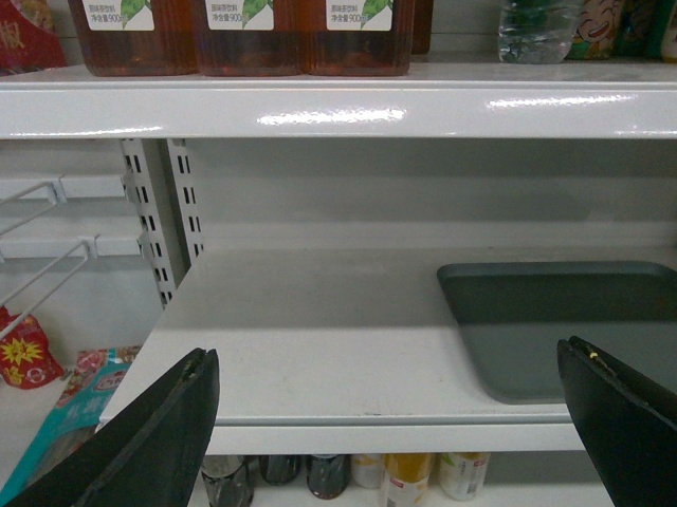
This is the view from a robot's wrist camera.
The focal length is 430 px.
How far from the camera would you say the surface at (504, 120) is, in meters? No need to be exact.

0.23 m

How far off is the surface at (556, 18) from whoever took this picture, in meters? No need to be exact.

0.37 m

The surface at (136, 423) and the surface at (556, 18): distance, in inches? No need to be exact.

17 in

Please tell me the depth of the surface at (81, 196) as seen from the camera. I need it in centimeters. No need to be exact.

61 cm

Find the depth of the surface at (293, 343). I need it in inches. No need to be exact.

19 in

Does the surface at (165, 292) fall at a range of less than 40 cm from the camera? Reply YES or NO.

NO

